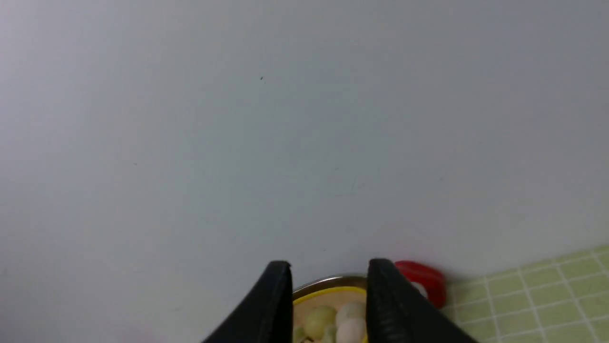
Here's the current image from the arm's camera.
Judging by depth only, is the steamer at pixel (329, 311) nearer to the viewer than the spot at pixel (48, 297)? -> Yes.
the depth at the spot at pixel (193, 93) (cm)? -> 54.2 centimeters.
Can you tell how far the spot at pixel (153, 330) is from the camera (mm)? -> 820 millimeters.
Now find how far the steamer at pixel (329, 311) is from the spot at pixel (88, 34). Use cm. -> 47.0 centimeters.
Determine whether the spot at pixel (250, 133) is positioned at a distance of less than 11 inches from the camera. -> No.
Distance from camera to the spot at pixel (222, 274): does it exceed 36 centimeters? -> Yes.
